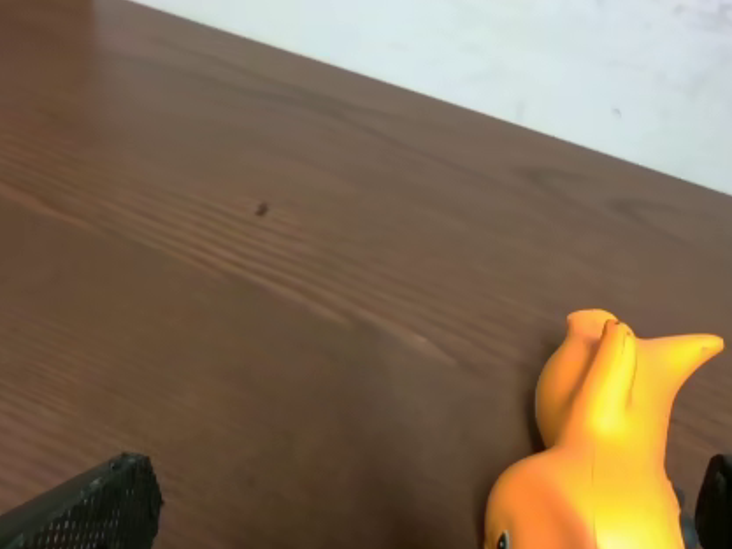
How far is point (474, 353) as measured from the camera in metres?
0.315

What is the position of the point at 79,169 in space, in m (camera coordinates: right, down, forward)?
(-0.188, -0.070, 0.396)

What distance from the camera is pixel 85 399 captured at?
0.856 ft

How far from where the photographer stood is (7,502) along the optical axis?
223mm

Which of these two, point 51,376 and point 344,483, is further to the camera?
point 51,376

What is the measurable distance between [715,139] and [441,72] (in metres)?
0.269

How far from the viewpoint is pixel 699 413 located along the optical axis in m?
0.303

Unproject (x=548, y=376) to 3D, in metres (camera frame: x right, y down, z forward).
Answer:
(0.085, 0.047, 0.258)

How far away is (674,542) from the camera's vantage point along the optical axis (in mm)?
181

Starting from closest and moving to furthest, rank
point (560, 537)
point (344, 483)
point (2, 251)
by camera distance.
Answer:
point (560, 537) < point (344, 483) < point (2, 251)

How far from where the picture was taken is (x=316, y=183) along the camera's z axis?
42.8cm

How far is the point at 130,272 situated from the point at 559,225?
0.302m

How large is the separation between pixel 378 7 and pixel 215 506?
48.3cm

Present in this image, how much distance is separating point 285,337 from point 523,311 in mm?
148

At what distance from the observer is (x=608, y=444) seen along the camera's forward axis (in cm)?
20.2

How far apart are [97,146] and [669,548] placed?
421 millimetres

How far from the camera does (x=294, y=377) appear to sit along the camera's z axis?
28.5 cm

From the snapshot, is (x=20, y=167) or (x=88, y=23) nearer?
(x=20, y=167)

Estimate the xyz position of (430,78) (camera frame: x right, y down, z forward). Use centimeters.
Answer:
(6.7, -19.8, 57.4)

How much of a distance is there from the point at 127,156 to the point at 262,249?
136mm

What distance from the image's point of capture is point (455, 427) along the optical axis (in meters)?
0.275

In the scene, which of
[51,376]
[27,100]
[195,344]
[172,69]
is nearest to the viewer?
[51,376]

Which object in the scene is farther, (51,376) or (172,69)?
(172,69)
